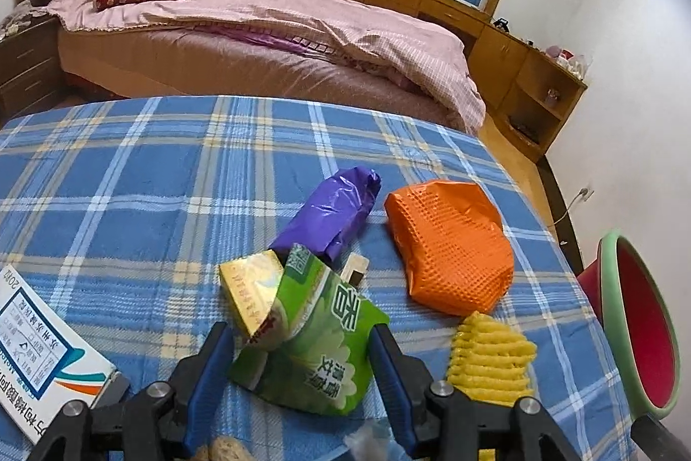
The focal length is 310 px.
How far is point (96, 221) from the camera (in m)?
0.150
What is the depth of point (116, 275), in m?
0.133
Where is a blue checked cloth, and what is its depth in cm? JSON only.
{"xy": [119, 206], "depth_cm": 16.0}
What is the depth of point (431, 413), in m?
0.070
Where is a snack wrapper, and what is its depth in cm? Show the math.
Position in the image: (329, 220)
Edge pixels: (308, 198), (355, 236)
Size in pixels = √((355 − 308)² + (236 − 198)²) = 60 px
True size ≈ 3.2 cm
Depth = focal length × true size ÷ size in pixels = 310 × 3.2 ÷ 60 = 16.5 cm
